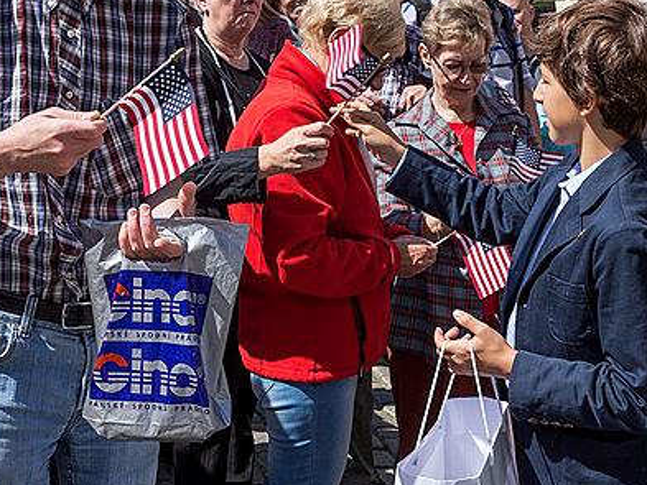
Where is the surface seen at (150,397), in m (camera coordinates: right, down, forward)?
(-0.36, 0.32, 2.54)

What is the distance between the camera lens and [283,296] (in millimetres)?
3533

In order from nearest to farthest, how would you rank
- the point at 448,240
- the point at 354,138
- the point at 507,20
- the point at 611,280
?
the point at 611,280, the point at 354,138, the point at 448,240, the point at 507,20

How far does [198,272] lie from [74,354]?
1.07ft

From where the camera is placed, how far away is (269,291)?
11.6 feet

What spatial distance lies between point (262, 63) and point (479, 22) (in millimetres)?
1245

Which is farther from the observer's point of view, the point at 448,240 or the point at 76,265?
the point at 448,240

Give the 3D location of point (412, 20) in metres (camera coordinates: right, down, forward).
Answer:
(0.53, -1.33, 7.19)

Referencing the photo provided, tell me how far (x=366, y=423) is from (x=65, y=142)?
3.43 meters

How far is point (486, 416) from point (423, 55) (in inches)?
86.7

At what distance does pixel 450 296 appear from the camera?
475 cm

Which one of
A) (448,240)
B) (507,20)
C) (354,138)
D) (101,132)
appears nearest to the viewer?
(101,132)

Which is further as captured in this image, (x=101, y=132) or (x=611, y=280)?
(x=611, y=280)

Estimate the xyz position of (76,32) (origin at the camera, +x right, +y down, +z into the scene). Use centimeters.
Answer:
(-54, -46, 261)

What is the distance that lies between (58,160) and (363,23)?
1.52m

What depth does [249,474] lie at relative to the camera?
499 cm

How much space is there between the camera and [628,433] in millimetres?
2816

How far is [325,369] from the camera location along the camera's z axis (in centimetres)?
350

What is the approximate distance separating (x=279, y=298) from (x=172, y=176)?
3.66ft

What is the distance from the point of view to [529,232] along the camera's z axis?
304cm

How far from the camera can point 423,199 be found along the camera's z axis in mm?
3542

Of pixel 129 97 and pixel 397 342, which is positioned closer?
pixel 129 97

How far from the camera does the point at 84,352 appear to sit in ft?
8.64
